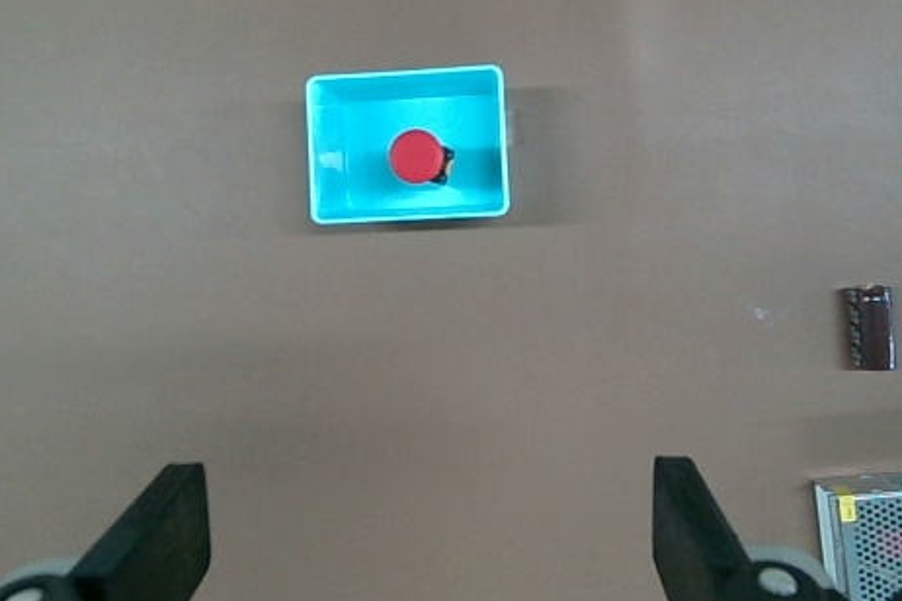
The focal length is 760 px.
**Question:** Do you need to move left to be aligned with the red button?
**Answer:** yes

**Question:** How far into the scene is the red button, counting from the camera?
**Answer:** around 21 inches

